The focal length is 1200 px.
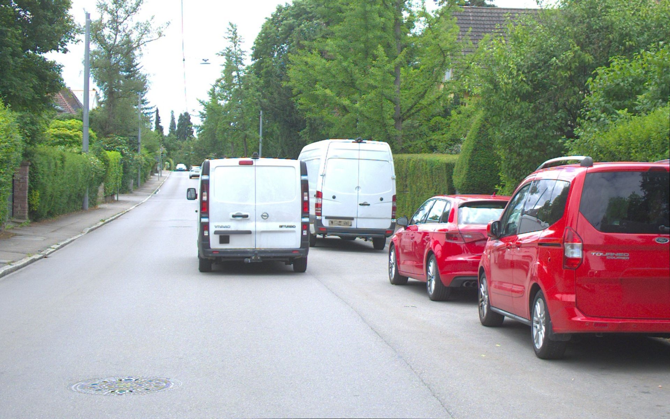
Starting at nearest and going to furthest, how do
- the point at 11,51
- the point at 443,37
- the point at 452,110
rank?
the point at 11,51
the point at 443,37
the point at 452,110

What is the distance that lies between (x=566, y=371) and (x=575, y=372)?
0.33 ft

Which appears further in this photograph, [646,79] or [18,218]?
[18,218]

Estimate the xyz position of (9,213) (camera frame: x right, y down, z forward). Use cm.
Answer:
(-805, 22, 2978)

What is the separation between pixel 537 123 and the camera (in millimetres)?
25160

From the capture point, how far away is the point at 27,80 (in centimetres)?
3565

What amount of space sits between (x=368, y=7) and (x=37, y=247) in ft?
82.3

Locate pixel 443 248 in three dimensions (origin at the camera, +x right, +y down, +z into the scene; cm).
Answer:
(145, 56, 1556)

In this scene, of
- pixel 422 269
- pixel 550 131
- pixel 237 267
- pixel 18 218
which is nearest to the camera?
pixel 422 269

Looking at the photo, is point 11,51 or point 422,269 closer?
point 422,269

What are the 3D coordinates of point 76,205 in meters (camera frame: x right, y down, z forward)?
(-10.31, 0.00, 48.20)

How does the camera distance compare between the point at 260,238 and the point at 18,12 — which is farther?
the point at 18,12

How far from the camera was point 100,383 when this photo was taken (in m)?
8.86

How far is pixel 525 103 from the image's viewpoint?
2503cm

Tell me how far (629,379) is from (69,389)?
4.35 m

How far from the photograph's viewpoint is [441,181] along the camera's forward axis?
34543 mm

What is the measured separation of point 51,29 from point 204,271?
19.0 meters

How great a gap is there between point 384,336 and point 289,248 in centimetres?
755

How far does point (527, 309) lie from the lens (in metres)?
11.1

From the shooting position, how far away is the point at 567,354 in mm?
10148

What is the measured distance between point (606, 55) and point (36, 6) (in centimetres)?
2200

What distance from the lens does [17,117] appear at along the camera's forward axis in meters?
29.5

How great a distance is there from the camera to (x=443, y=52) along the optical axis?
149 feet
